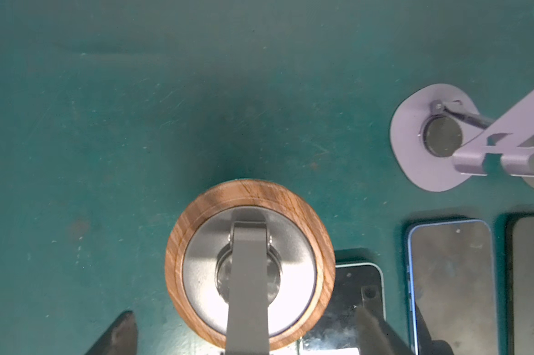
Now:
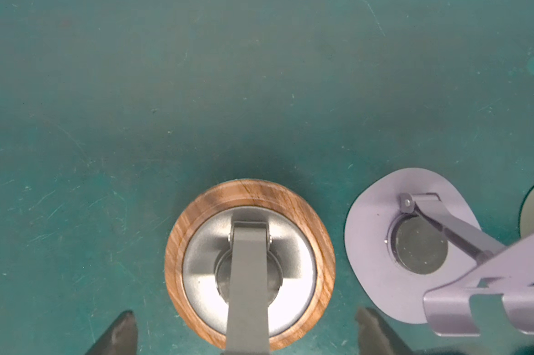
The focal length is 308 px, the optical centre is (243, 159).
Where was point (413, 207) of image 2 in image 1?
[442, 108]
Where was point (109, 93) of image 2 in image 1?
[217, 15]
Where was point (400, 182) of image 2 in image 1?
[432, 94]
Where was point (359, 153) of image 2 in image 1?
[404, 70]
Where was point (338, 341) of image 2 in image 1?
[382, 201]
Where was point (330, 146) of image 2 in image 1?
[383, 64]
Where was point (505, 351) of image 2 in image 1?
[492, 214]
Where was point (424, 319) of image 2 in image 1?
[441, 189]
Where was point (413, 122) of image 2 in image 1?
[445, 50]
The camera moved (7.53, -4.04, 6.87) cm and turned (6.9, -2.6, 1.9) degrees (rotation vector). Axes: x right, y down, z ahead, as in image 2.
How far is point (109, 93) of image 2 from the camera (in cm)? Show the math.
Same point in image 1: (217, 15)
Lens distortion: small, but non-square pixels can throw off triangulation
Estimated depth ≈ 20.3 cm
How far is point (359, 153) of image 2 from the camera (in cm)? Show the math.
Same point in image 1: (404, 70)
Lens distortion: small, but non-square pixels can throw off triangulation
Estimated depth ≈ 19.8 cm
